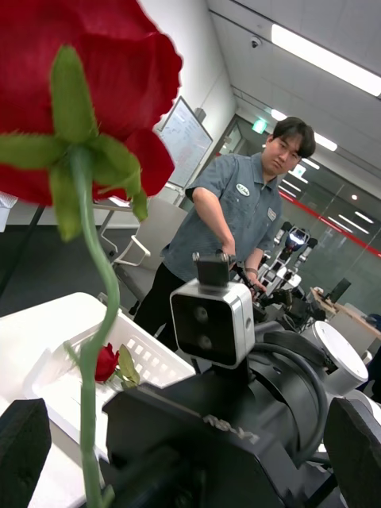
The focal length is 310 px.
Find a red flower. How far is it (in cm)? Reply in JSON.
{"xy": [106, 363], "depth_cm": 66.8}
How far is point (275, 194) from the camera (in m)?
1.35
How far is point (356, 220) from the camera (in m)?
4.99
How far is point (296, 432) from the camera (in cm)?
18.6
